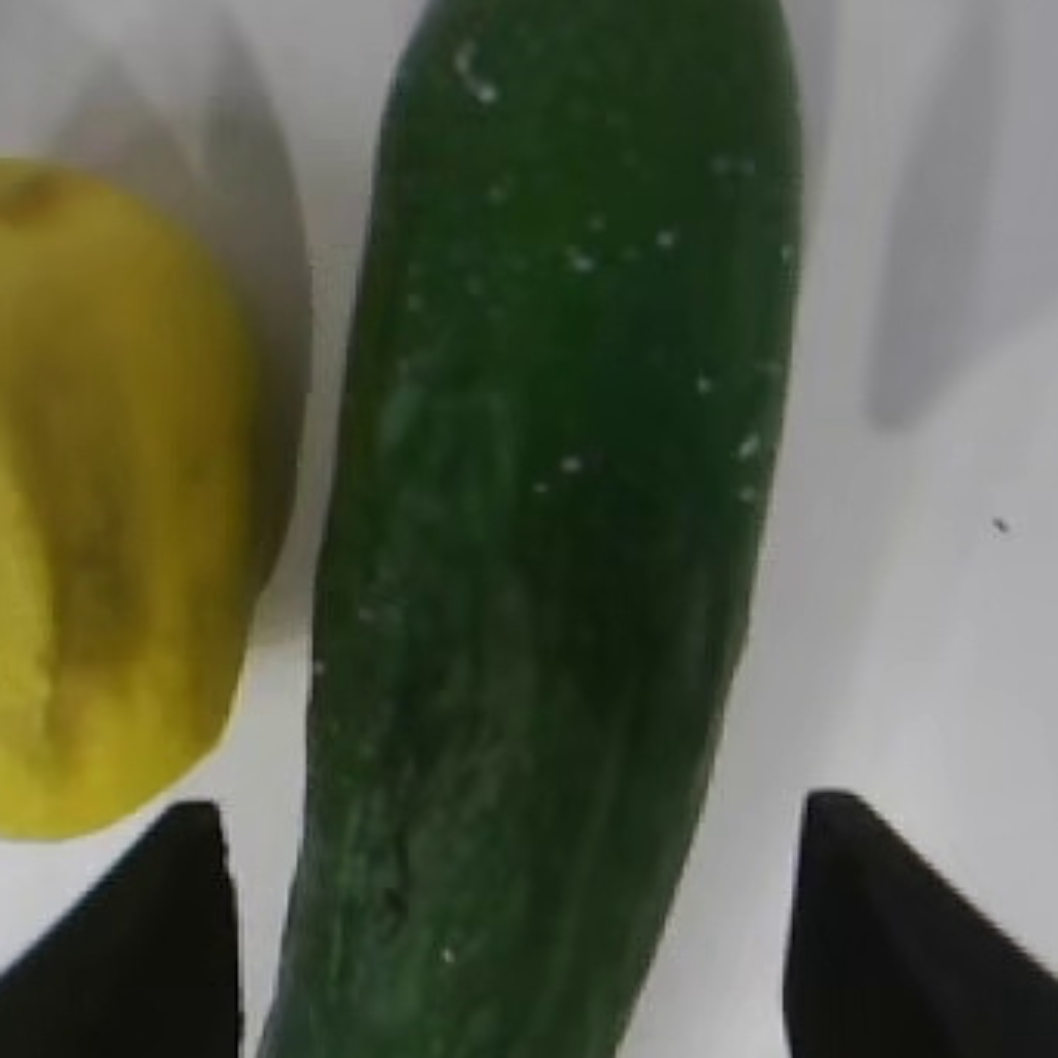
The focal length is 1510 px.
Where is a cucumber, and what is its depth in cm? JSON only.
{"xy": [564, 375], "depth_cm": 13.8}
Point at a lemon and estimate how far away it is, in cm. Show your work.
Pixel: (23, 360)
Endpoints: (21, 162), (21, 836)
Apparent span = 836 - 162 = 674 px
True span ≈ 7.5 cm
Distance from the camera = focal length × true span / apparent span = 1510 × 7.5 / 674 = 16.8 cm
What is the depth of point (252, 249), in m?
0.187
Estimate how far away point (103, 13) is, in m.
0.183
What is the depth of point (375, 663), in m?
0.148
